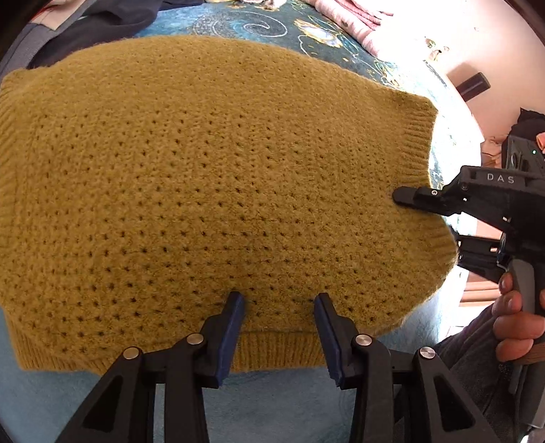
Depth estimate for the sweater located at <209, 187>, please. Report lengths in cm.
13.2 centimetres.
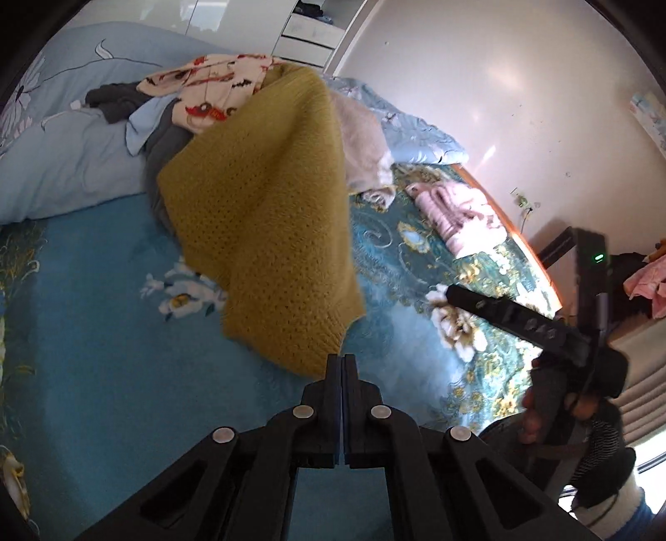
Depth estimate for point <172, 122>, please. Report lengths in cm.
26.0 centimetres.
